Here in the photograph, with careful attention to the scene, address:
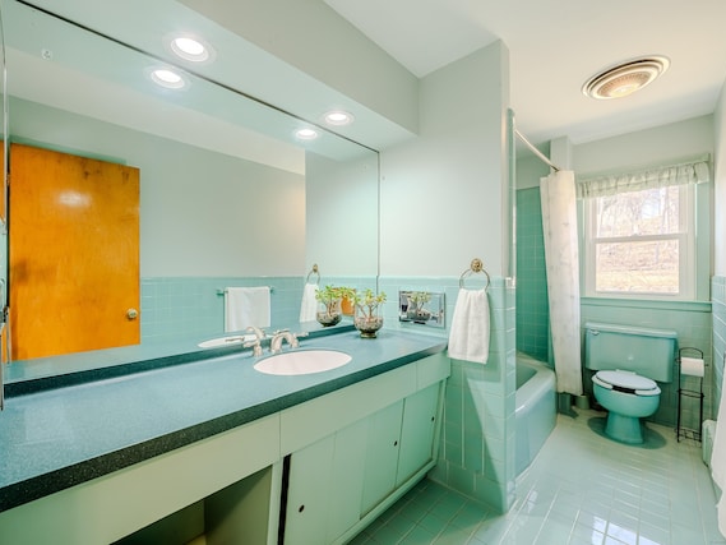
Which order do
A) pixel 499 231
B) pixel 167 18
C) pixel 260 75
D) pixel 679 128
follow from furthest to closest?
1. pixel 679 128
2. pixel 499 231
3. pixel 260 75
4. pixel 167 18

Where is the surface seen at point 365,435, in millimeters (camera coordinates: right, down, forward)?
(7, 671, 1372)

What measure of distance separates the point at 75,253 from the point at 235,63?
0.90 metres

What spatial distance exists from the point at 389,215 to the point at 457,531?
1.67 meters

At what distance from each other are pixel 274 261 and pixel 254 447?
0.87 metres

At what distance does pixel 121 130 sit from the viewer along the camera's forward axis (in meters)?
1.10

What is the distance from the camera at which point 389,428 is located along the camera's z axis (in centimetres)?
151

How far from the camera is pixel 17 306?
3.05 ft

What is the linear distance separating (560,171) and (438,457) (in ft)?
7.74

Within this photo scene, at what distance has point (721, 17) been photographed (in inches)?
61.4

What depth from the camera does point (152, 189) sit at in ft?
3.82

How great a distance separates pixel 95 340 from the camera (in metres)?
1.09

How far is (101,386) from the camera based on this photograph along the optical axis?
105 cm

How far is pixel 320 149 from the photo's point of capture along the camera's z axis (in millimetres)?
1981

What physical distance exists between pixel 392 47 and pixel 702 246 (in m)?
2.62

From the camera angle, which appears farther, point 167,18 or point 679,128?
point 679,128

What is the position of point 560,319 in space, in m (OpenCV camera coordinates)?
(1.59, 0.38, 2.79)

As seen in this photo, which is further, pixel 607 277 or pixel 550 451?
pixel 607 277

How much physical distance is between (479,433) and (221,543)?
128cm

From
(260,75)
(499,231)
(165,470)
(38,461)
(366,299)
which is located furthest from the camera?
(366,299)

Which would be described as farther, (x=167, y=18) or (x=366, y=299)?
(x=366, y=299)

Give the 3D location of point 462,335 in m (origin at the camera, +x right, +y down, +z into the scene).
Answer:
(0.50, 0.32, 1.74)

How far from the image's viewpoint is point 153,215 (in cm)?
117
